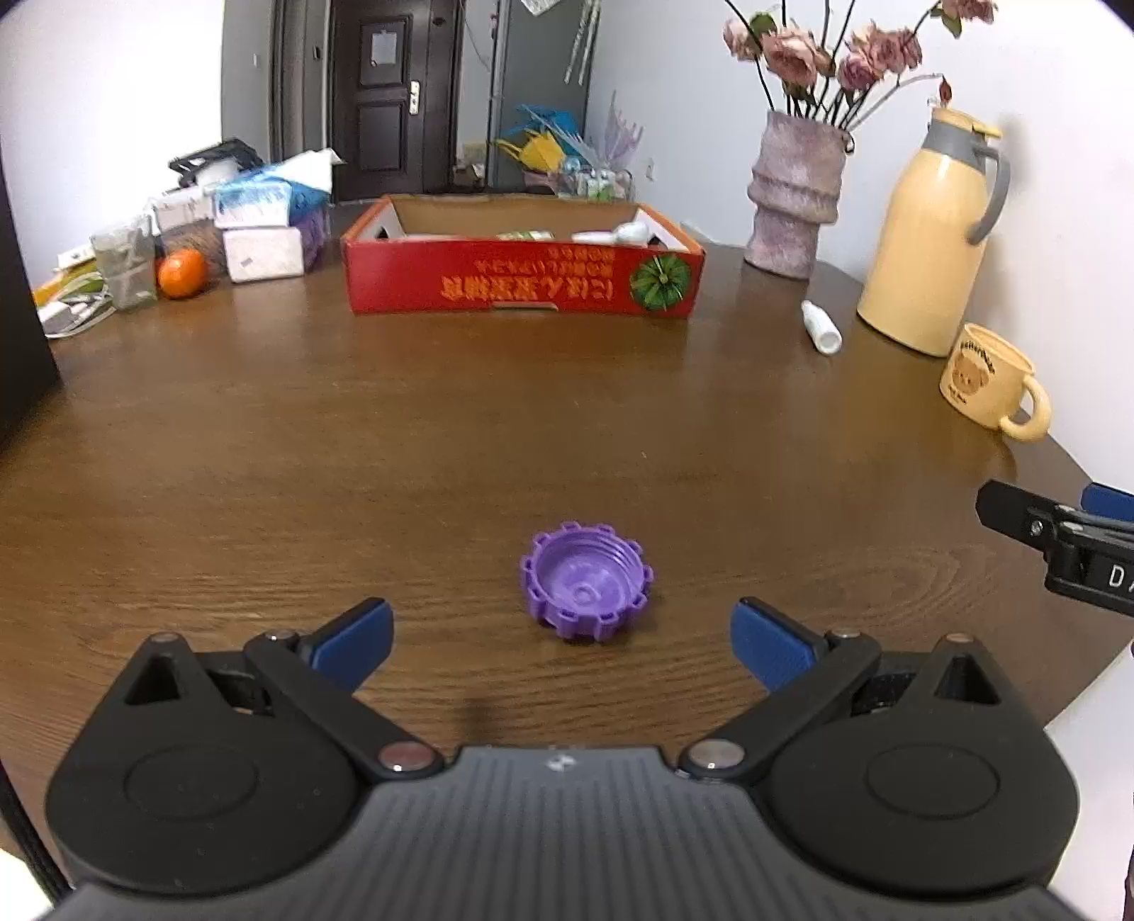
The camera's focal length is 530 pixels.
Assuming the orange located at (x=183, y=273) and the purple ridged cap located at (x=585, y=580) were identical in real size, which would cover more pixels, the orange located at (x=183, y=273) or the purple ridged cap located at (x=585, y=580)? the purple ridged cap
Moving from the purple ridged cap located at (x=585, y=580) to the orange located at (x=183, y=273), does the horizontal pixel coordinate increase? no
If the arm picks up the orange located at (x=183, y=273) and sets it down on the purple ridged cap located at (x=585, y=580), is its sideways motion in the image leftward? no
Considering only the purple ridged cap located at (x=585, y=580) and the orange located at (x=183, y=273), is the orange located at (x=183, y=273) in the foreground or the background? the background
